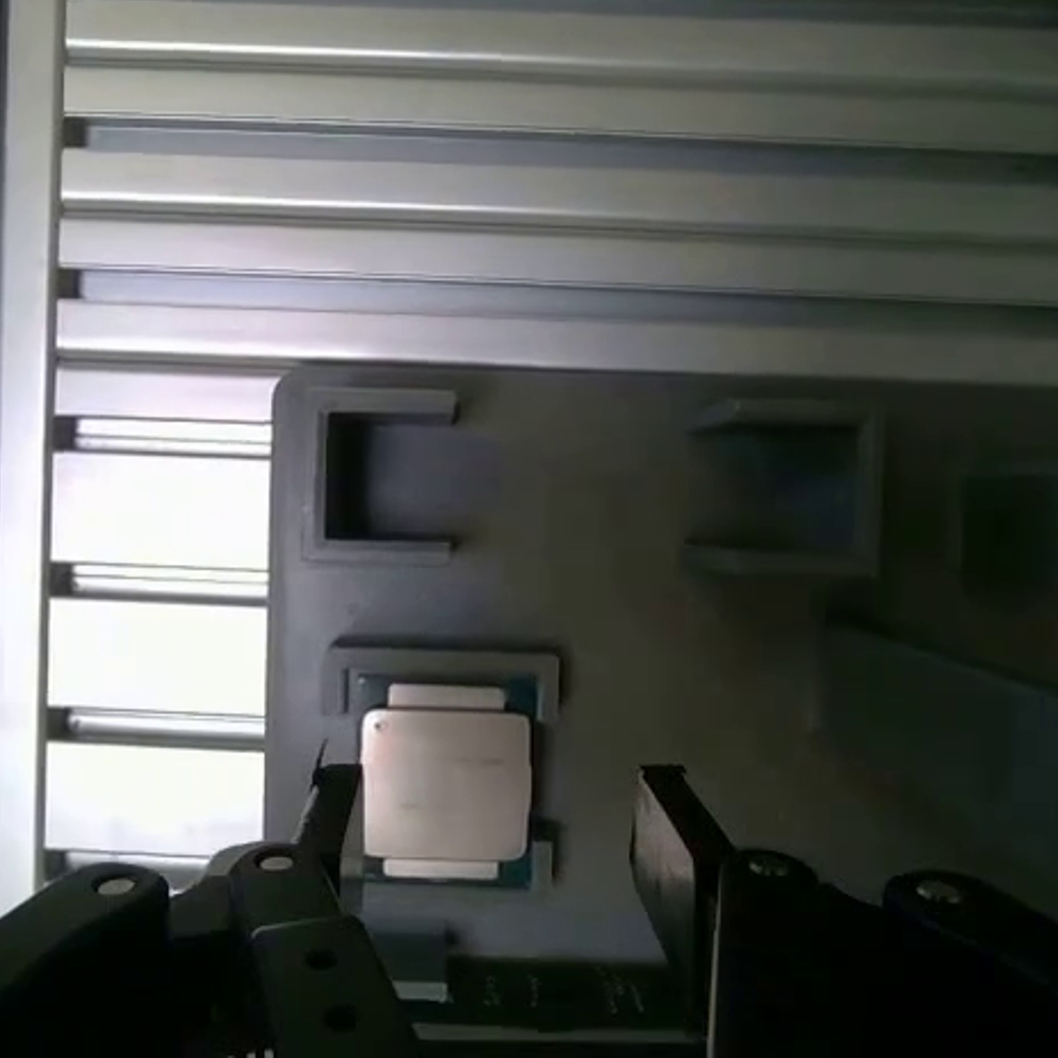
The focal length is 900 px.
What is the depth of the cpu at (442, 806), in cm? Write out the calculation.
Physical span: about 5.2 cm
Edges: (441, 883), (446, 680)
Span in pixels = sqrt((446 - 441)^2 + (883 - 680)^2) = 203 px
Depth = focal length * physical span / span in pixels = 900 * 5.2 / 203 = 23.1 cm
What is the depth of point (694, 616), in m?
0.234
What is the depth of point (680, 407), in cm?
23.3
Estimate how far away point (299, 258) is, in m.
0.238
